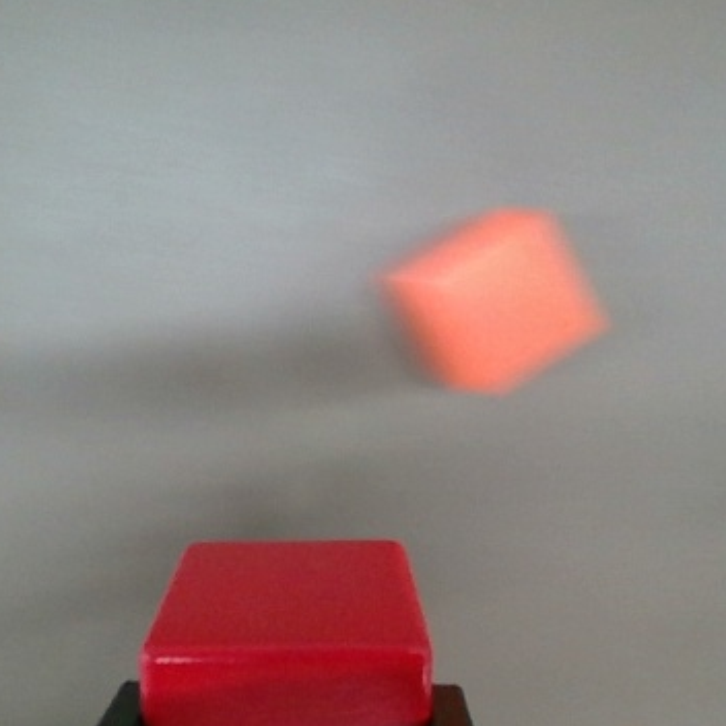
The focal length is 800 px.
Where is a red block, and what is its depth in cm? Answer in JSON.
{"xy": [285, 652], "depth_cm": 14.2}
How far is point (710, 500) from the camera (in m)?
0.368
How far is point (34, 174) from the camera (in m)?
0.298
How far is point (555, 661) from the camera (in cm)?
37.3
